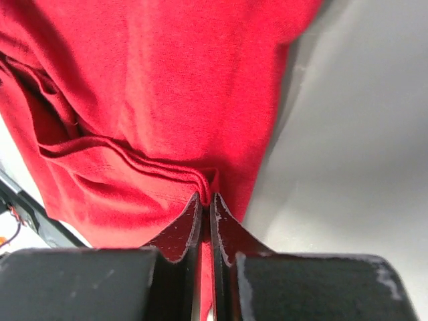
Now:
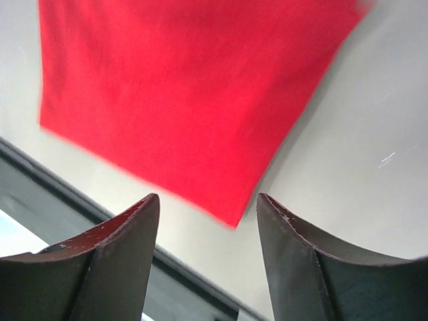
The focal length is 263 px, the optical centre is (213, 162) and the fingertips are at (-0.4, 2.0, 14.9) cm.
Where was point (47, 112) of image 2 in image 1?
[51, 206]
